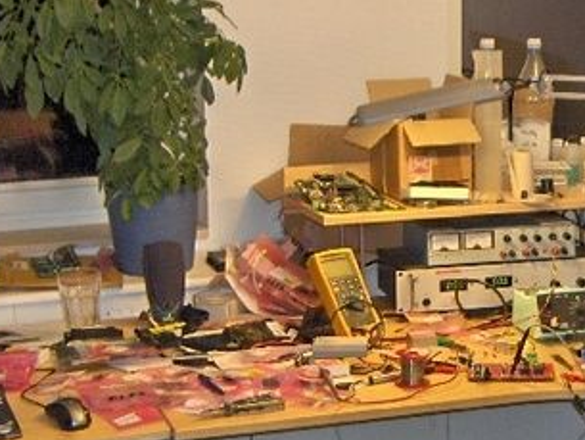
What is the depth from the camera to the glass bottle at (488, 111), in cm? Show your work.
Opposite edges: (488, 37), (491, 199)
True span across the line of sight ~ 33.7 cm
Span in the image = sqrt((491 - 488)**2 + (199 - 37)**2) = 162 px
Focal length ~ 1570 px
Depth = focal length * true span / span in the image = 1570 * 33.7 / 162 = 326.6 cm
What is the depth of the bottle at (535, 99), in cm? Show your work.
Opposite edges: (538, 37), (533, 161)
True span across the line of sight ~ 26.4 cm
Span in the image = sqrt((538 - 533)**2 + (161 - 37)**2) = 124 px
Depth = focal length * true span / span in the image = 1570 * 26.4 / 124 = 334.3 cm
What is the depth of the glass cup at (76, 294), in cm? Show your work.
Opposite edges: (79, 267), (79, 329)
True span across the line of sight ~ 11.7 cm
Span in the image = 329 - 267 = 62 px
Depth = focal length * true span / span in the image = 1570 * 11.7 / 62 = 296.3 cm
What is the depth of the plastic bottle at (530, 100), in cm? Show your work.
Opposite edges: (537, 37), (532, 161)
True span across the line of sight ~ 26.5 cm
Span in the image = sqrt((537 - 532)**2 + (161 - 37)**2) = 124 px
Depth = focal length * true span / span in the image = 1570 * 26.5 / 124 = 335.5 cm
